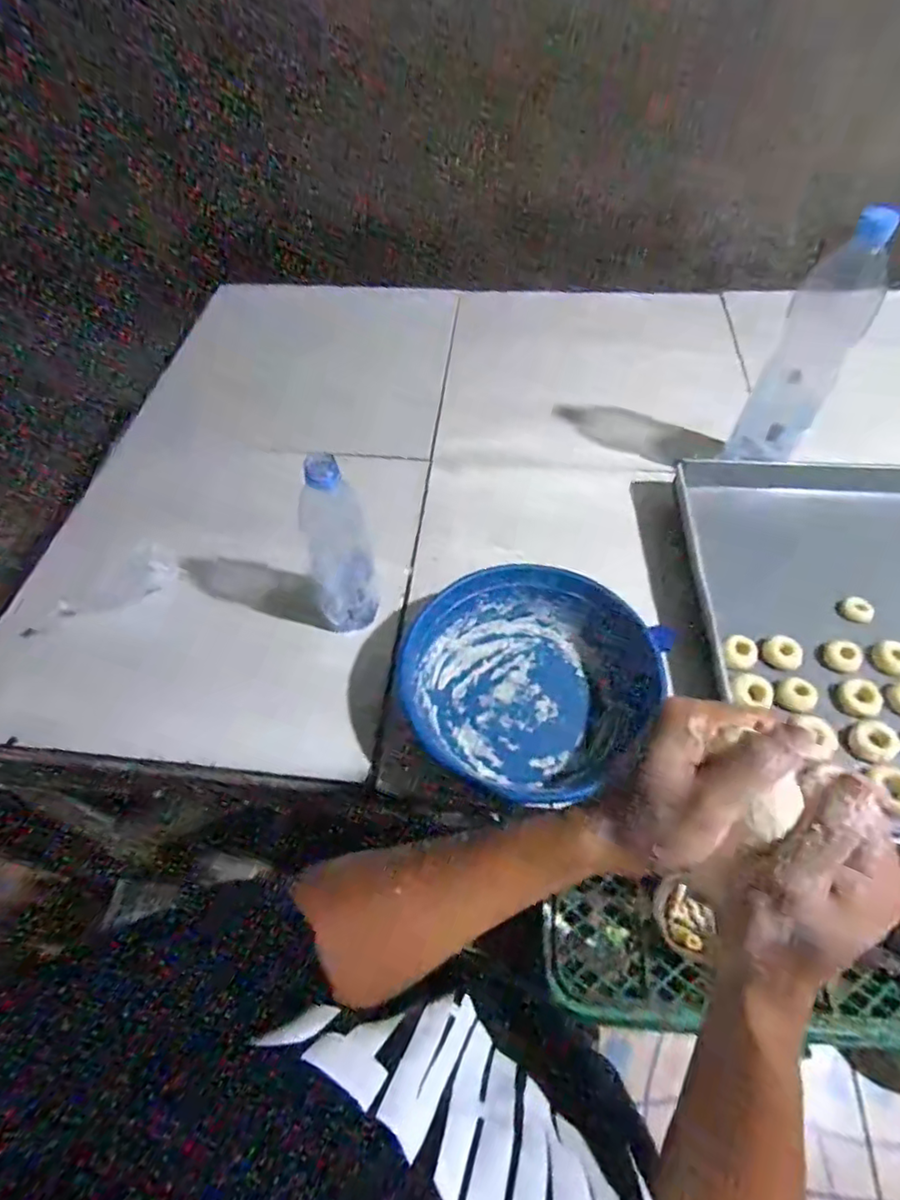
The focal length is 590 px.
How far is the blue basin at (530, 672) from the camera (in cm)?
62.9
